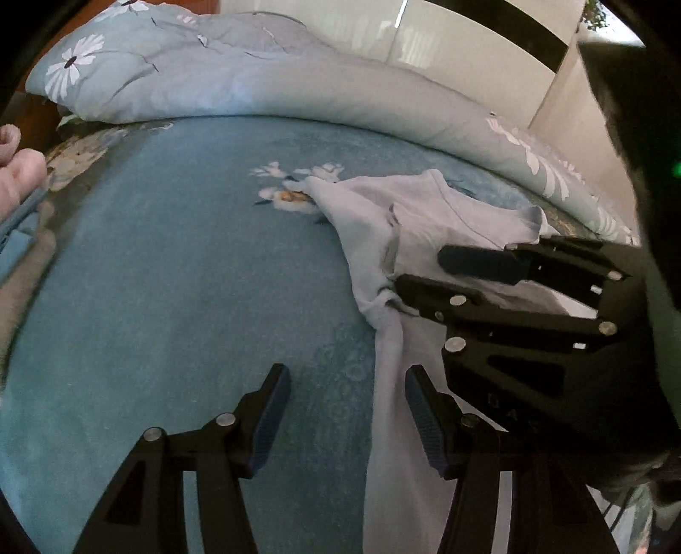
From the camera, how far is the surface at x=219, y=440?
6.5 cm
Which one is closer up, the surface at x=557, y=218 or the surface at x=340, y=92?
the surface at x=340, y=92
does the surface at x=550, y=262 sit further than 20 cm away from the lens
Write 1 for yes and 0 for no.
0
Give me the depth of the surface at x=544, y=256.
10.3 cm
